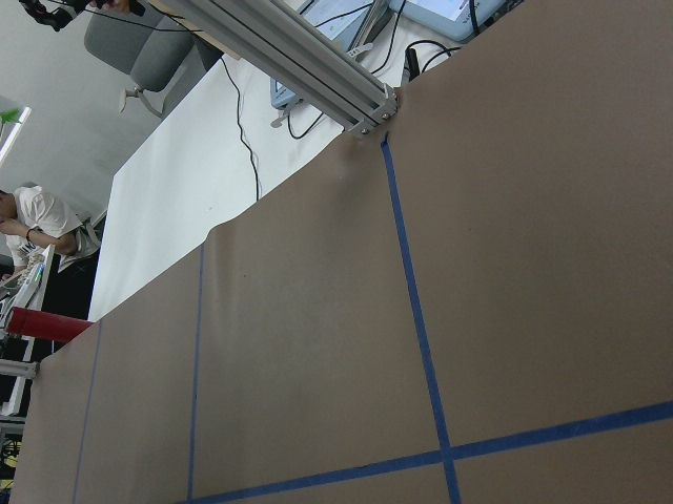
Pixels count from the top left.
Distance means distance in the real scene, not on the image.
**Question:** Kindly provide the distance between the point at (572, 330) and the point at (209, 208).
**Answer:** 87.6 cm

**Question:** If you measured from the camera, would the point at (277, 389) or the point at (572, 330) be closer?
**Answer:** The point at (572, 330)

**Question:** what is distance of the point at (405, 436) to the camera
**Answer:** 43.6 cm

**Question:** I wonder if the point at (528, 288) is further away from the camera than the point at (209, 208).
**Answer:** Nope

